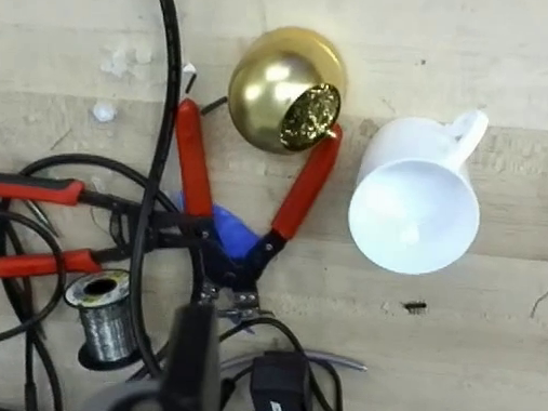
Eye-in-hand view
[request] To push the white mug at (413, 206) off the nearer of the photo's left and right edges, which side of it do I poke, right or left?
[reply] left
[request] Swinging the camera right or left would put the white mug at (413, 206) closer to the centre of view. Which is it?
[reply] right
